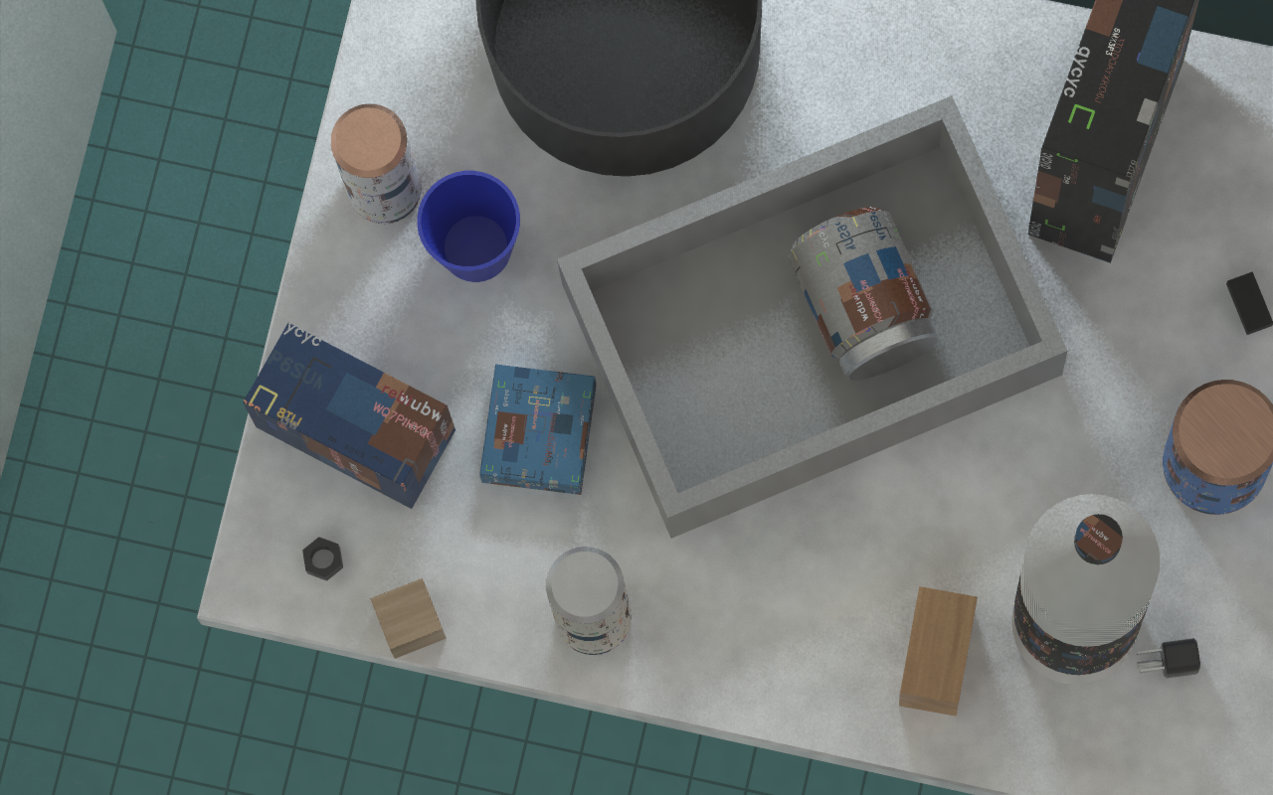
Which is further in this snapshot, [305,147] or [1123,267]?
[305,147]

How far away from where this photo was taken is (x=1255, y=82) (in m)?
3.511

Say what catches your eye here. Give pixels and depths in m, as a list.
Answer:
- box (538, 429): 3.446 m

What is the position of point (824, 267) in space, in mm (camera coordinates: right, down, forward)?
(131, -90, 3416)

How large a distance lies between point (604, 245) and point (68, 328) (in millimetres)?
893

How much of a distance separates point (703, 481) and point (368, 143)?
0.338 m

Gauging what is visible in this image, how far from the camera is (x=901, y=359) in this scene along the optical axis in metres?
3.445

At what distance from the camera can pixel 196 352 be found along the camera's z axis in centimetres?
417.9

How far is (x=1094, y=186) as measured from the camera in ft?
10.861

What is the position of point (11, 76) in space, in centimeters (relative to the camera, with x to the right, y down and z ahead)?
(-49.4, -25.4, 388.0)

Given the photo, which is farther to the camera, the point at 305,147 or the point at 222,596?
the point at 305,147

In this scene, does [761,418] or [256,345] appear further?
[256,345]

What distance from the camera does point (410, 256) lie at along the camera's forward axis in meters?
3.506

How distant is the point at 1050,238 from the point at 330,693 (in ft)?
2.984

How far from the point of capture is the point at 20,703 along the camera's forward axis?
411.8 cm

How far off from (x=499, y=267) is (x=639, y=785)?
0.747m

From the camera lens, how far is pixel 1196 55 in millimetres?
3517

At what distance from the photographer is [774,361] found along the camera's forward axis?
3.476m
